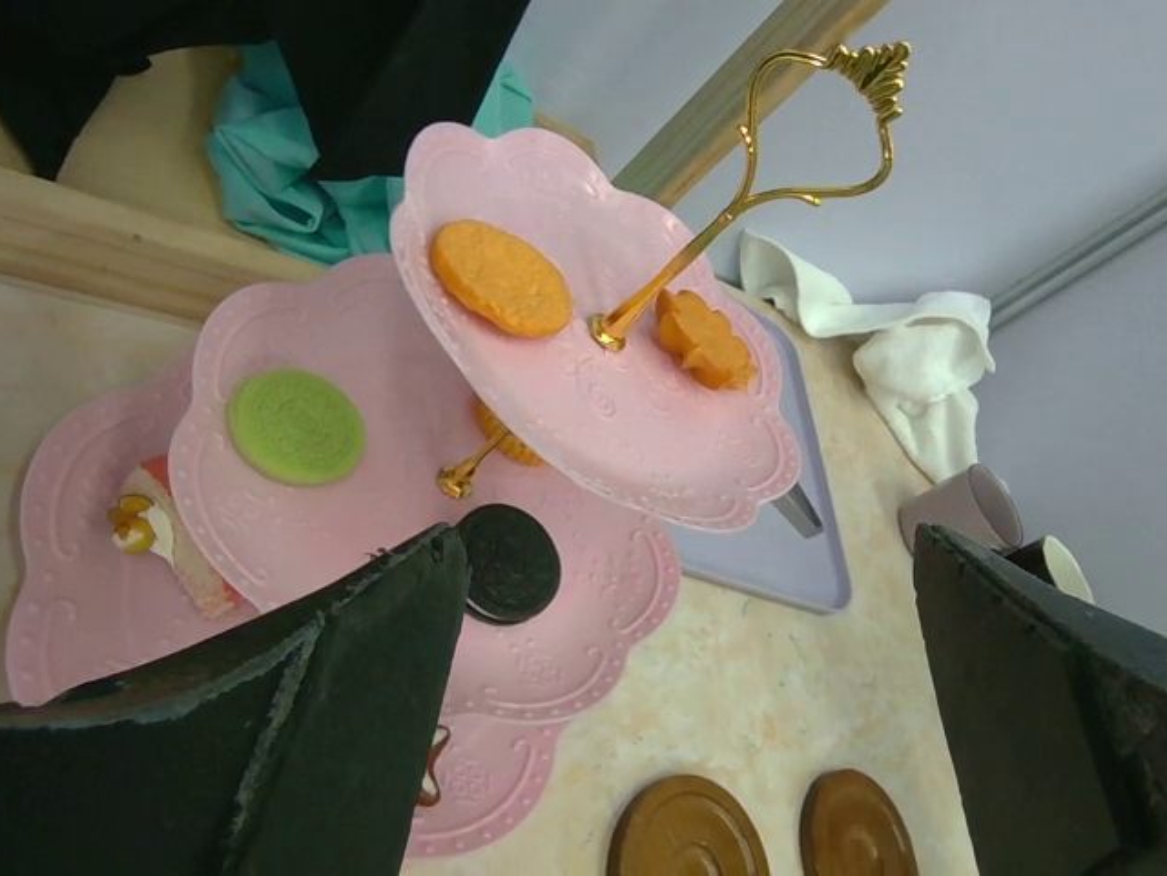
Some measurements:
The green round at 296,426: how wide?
4.5 cm
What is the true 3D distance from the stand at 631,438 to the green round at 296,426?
12.4 cm
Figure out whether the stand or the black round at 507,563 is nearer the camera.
the stand
